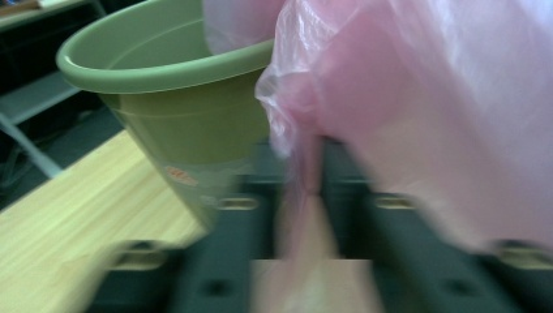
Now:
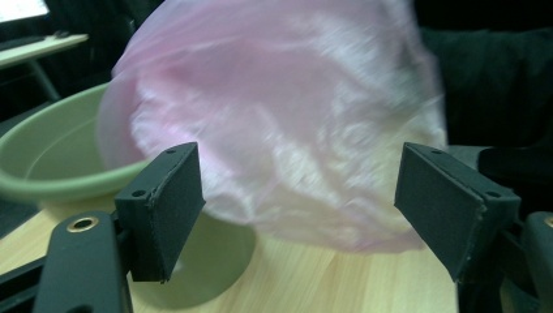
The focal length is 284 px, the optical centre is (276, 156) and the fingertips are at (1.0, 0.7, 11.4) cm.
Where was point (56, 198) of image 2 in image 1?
[149, 91]
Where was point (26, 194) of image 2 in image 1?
[107, 84]
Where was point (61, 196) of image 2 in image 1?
[159, 85]
